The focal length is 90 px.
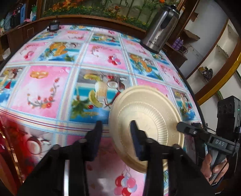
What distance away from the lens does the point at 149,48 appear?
420 mm

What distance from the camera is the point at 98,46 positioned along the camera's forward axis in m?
0.290

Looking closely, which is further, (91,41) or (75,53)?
(91,41)

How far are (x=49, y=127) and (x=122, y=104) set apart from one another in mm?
126

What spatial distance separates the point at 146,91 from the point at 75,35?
14.76 inches

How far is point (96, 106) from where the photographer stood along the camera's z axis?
0.165 metres

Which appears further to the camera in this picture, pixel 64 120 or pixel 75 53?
pixel 75 53

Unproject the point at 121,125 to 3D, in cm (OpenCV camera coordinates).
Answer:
(0.9, 4.1, 14.0)

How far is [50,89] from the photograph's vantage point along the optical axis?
15.0cm

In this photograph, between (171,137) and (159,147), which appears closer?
(159,147)

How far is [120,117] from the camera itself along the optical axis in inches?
5.65

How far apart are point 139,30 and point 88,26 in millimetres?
877

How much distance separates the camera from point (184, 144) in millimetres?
175

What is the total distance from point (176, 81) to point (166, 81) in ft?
0.276

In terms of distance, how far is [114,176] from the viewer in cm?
10.6

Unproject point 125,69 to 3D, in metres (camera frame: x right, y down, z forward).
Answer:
(0.027, -0.084, 0.254)

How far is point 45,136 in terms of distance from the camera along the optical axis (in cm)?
10.5
